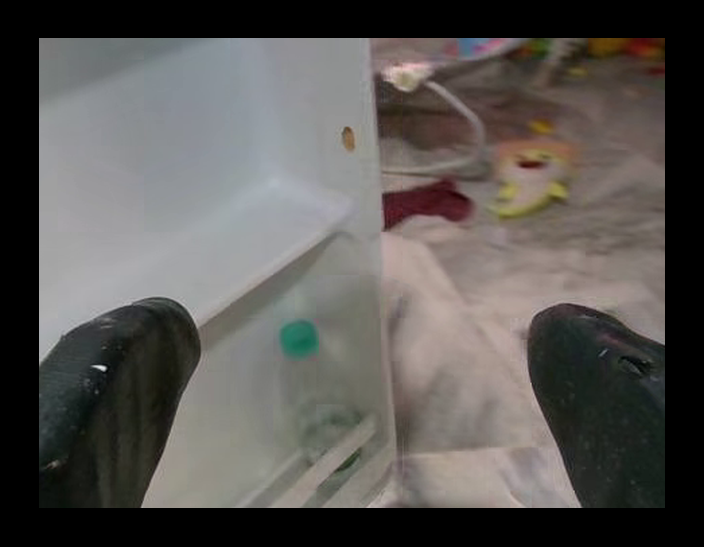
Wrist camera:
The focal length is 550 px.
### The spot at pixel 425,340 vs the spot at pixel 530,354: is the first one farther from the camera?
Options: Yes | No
Yes

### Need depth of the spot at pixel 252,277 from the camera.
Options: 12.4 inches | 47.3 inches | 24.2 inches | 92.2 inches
12.4 inches

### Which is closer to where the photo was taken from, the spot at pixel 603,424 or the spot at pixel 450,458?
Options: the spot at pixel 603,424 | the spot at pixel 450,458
the spot at pixel 603,424

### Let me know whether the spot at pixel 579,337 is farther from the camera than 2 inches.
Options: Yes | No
Yes

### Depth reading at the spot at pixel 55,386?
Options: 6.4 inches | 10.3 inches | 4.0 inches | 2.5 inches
2.5 inches

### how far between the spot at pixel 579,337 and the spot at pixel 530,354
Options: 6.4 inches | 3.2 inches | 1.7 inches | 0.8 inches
0.8 inches

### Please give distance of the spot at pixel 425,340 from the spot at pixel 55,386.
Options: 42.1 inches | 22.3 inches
42.1 inches

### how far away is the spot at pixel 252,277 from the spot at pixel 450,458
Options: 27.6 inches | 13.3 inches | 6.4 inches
27.6 inches

